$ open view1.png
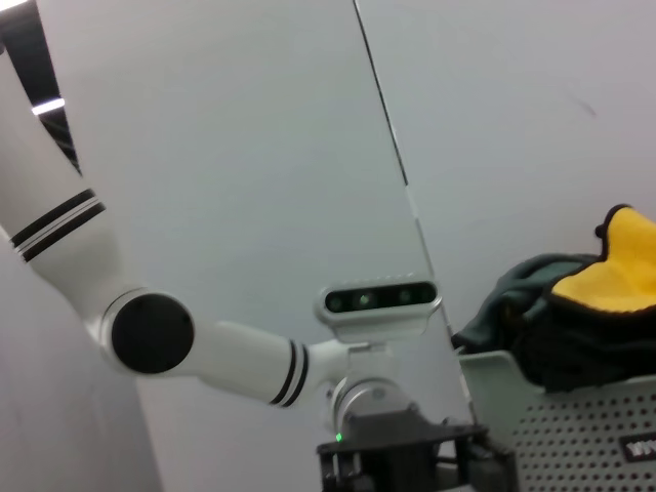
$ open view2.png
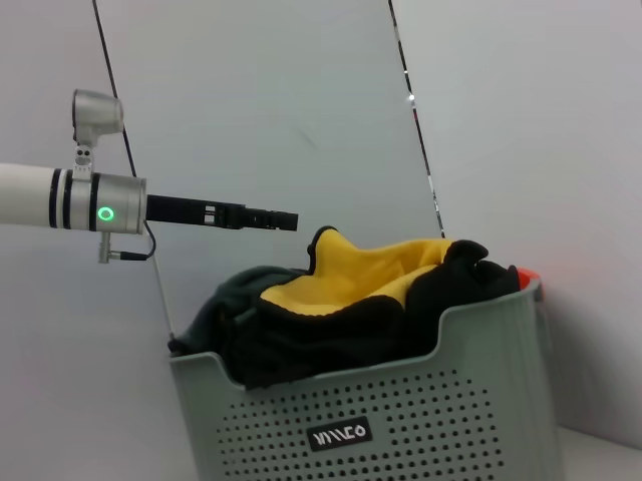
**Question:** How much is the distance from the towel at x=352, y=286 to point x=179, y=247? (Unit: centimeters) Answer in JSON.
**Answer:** {"estimate_cm": 23.4}

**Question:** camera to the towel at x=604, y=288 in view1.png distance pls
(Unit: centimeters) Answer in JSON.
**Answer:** {"estimate_cm": 55.2}

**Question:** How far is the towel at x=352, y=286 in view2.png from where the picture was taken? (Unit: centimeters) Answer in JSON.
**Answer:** {"estimate_cm": 63.6}

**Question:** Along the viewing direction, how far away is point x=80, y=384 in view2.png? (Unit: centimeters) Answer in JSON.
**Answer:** {"estimate_cm": 70.4}

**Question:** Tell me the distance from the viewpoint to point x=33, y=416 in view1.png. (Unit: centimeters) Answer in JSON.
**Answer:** {"estimate_cm": 97.1}

